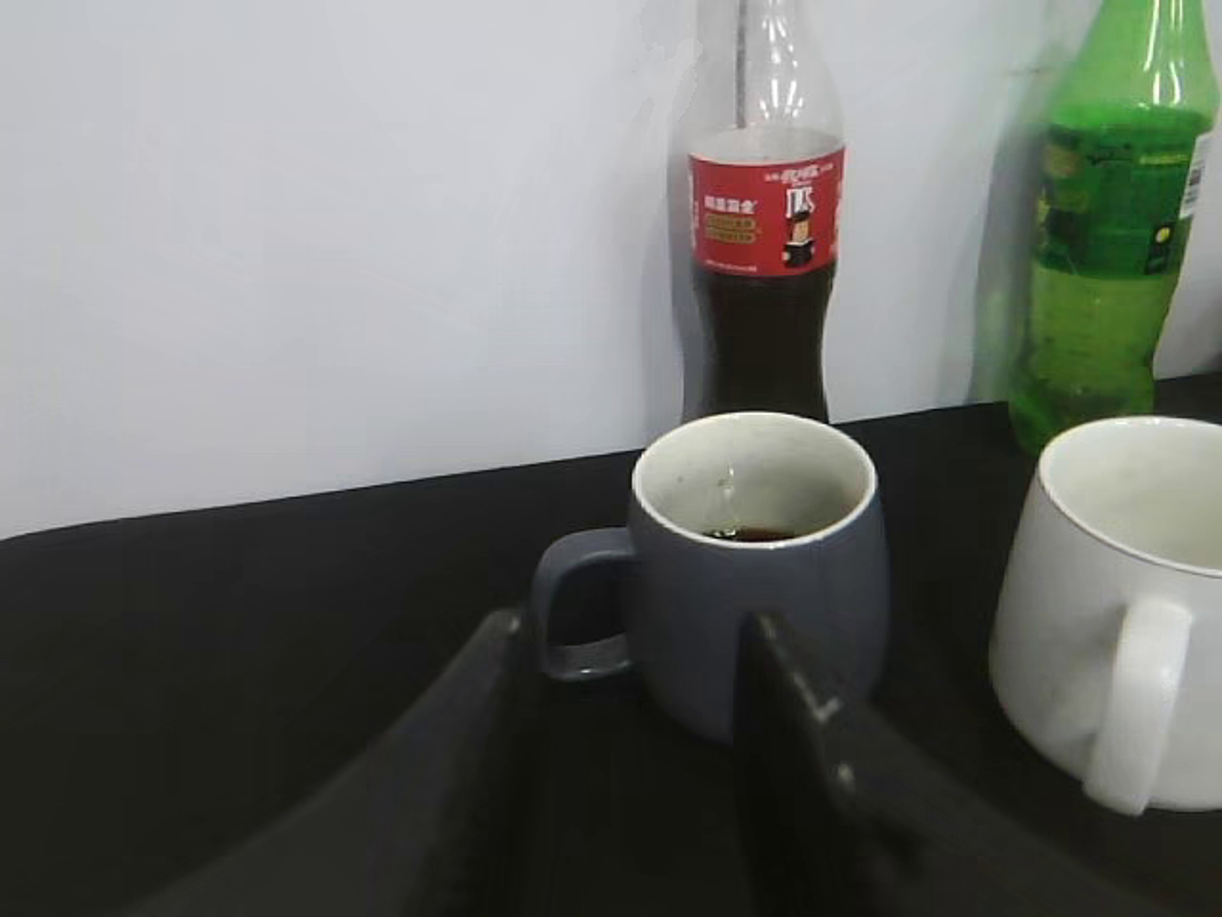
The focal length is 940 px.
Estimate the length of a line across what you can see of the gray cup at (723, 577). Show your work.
Physical span: about 11.6 cm
Edges: (531, 591), (886, 566)
Apparent span = sqrt((886 - 531)^2 + (591 - 566)^2) = 356 px
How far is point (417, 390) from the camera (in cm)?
45.7
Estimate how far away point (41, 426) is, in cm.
44.1
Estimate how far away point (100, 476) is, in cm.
45.5
